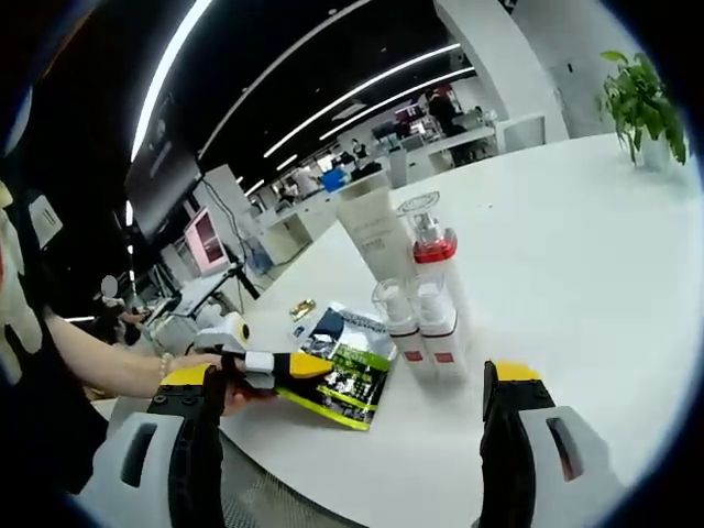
What's the distance from my viewpoint to the skincare bottles located at column 424, row 314? Reply in plain English.
Answer:
That's 0.163 m.
Quick one: how much further out is the green sachet located at column 347, row 374 than the tall white tube located at column 374, row 231? Reply in plain English.
Answer:
Roughly 0.034 m.
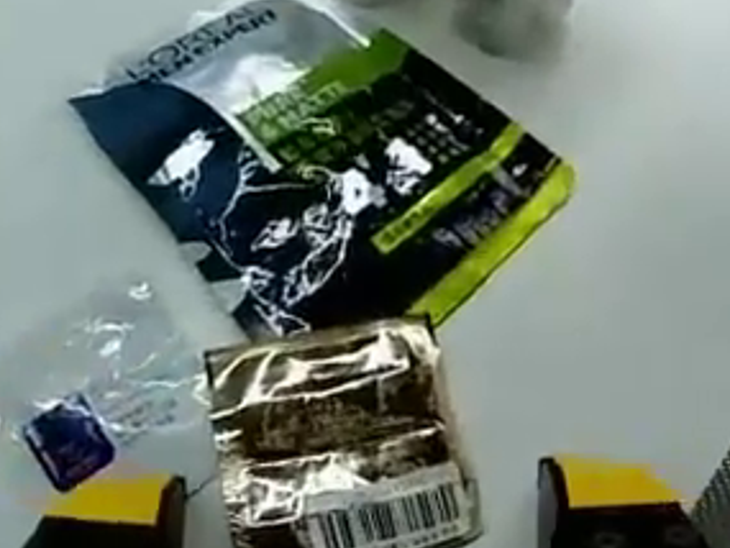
What's the distance from my viewpoint to the gold sachet located at column 341, row 449? Reply in plain English.
Answer:
That's 0.135 m.
